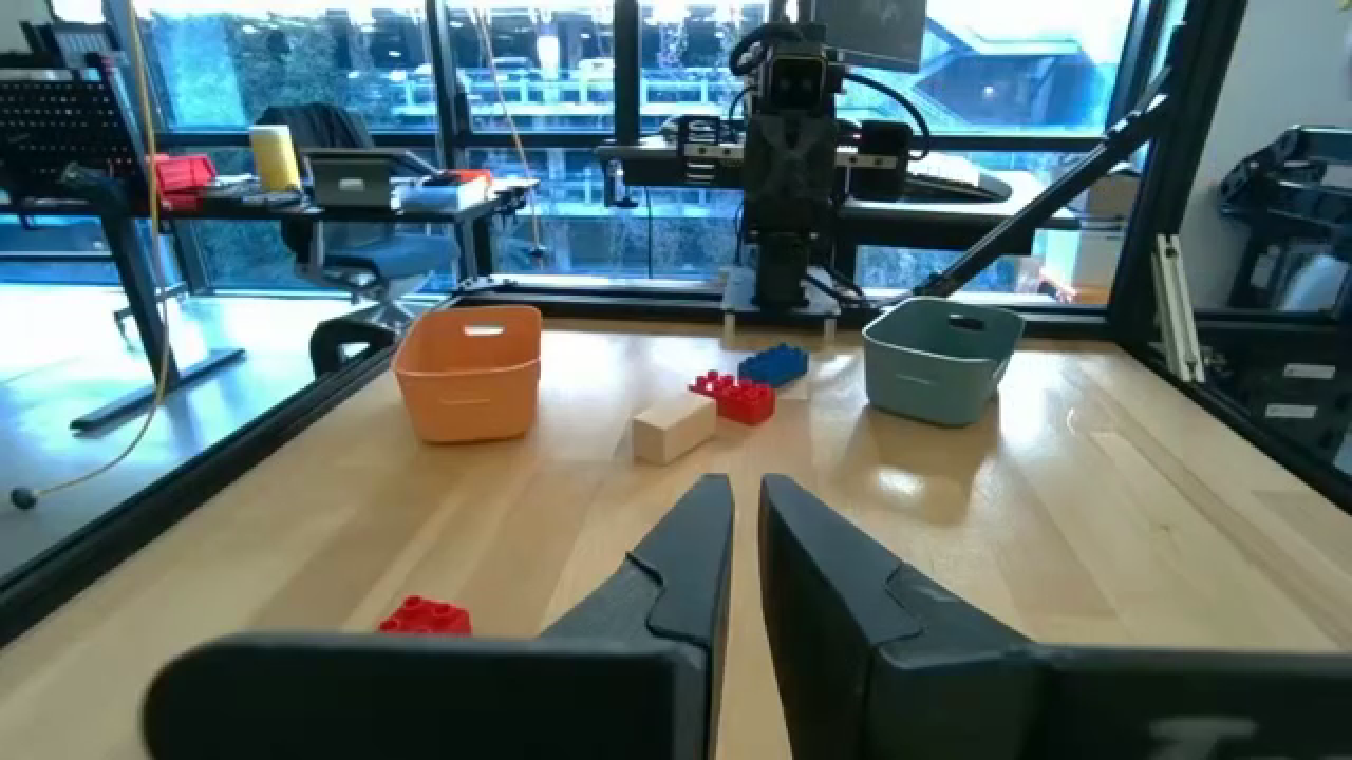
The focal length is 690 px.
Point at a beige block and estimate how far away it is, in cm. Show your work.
Pixel: (679, 423)
Opposite edges: (662, 404), (686, 451)
Size in the image = sqrt((686 - 662)**2 + (451 - 404)**2) = 53 px
Actual size ~ 3.8 cm
Depth = focal length * actual size / size in the image = 690 * 3.8 / 53 = 49.5 cm
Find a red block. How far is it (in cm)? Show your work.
Pixel: (744, 397)
Opposite edges: (692, 386), (773, 409)
Size in the image = sqrt((773 - 692)**2 + (409 - 386)**2) = 84 px
Actual size ~ 6.8 cm
Depth = focal length * actual size / size in the image = 690 * 6.8 / 84 = 55.9 cm
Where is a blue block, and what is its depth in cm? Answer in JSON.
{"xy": [776, 366], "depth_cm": 60.7}
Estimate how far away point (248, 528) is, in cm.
40.2
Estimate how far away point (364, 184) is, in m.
2.012
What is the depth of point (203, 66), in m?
3.485
